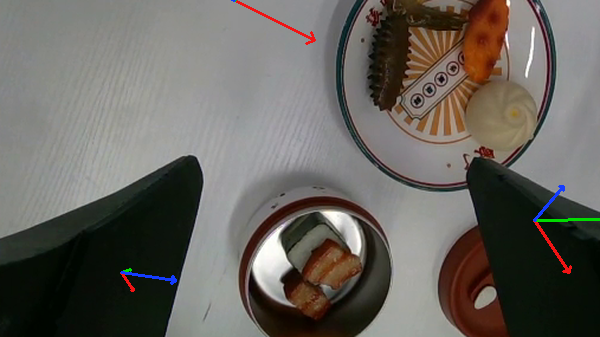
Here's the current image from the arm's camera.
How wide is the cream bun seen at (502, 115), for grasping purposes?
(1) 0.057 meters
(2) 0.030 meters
(1) 0.057 meters
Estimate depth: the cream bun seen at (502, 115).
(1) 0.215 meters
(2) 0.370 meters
(2) 0.370 meters
